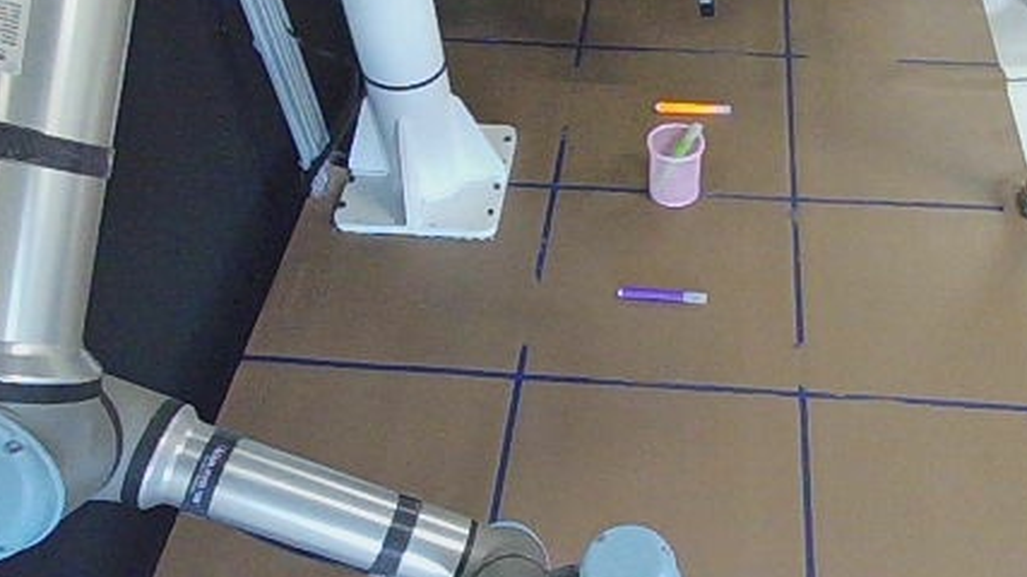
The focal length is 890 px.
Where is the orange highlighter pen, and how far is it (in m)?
(665, 106), 1.599 m
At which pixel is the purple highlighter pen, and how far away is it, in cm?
(686, 296), 133.6 cm
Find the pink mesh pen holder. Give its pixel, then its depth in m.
(677, 183), 1.439 m
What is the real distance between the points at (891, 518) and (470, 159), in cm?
86.5
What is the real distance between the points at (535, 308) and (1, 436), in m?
0.836
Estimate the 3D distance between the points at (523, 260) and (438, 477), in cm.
40.1
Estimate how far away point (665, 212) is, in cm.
144.8
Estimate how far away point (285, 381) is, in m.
1.249
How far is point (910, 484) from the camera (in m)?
1.157
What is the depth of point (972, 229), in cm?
142.9
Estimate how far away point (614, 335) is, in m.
1.302
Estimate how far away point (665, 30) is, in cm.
174.8
